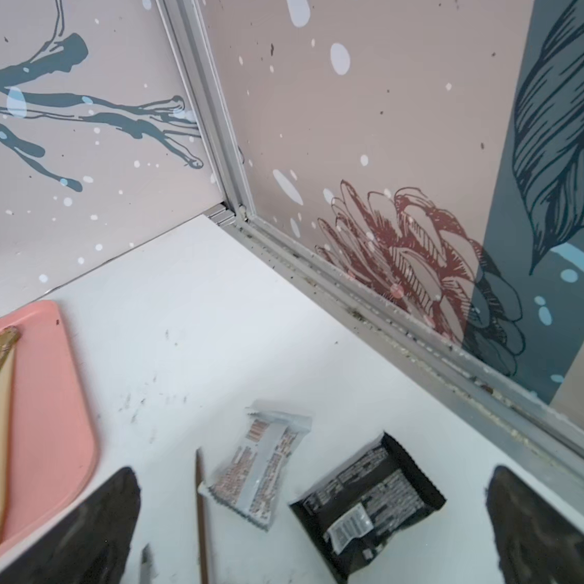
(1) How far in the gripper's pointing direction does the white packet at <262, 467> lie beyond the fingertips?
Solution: Approx. 10.2 cm.
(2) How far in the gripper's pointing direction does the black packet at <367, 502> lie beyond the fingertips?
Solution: Approx. 7.7 cm.
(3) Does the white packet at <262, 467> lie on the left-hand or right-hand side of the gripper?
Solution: Left.
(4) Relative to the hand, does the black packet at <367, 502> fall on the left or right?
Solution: Right.
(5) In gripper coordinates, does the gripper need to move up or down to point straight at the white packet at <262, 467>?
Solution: Down.
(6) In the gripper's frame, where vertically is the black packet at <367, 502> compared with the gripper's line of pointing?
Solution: 12.4 cm down.
